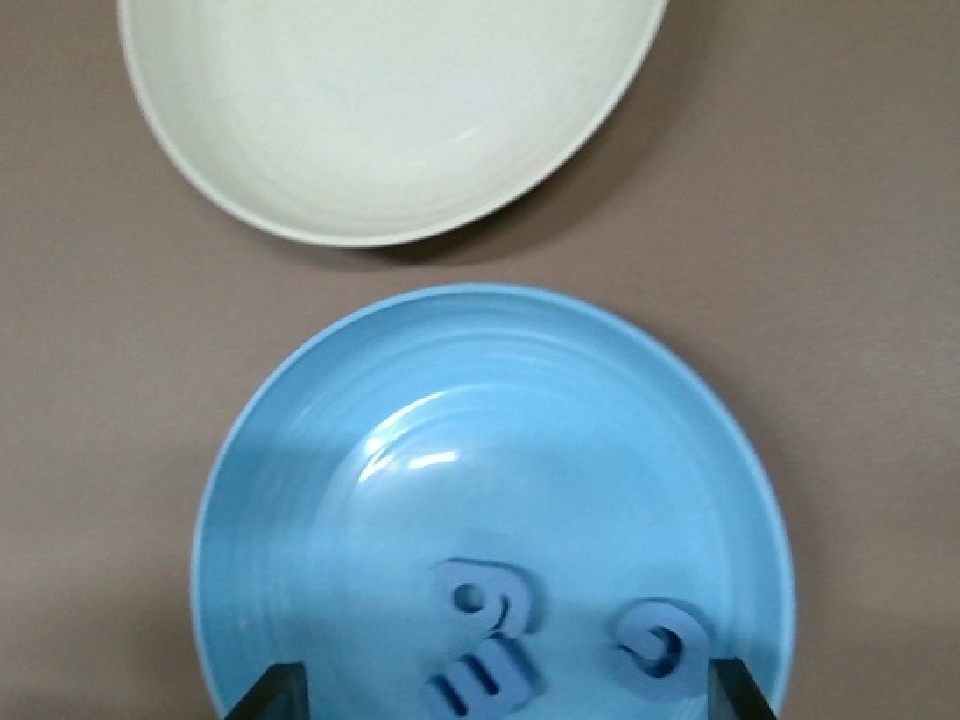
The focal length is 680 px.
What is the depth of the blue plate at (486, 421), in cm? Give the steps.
Physical size ≈ 19.8 cm
Opposite edges: (195, 562), (789, 562)
Apparent size = 789 − 195 = 594 px
Distance = focal length × physical size ÷ apparent size = 680 × 19.8 ÷ 594 = 22.7 cm
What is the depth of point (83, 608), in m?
0.277
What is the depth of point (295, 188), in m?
0.246
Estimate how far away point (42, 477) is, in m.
0.282
